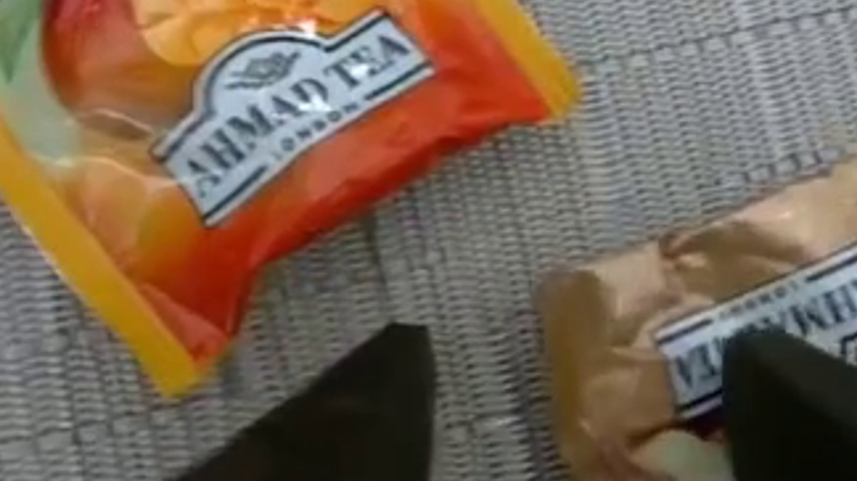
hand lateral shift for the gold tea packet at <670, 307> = right: 1.2cm
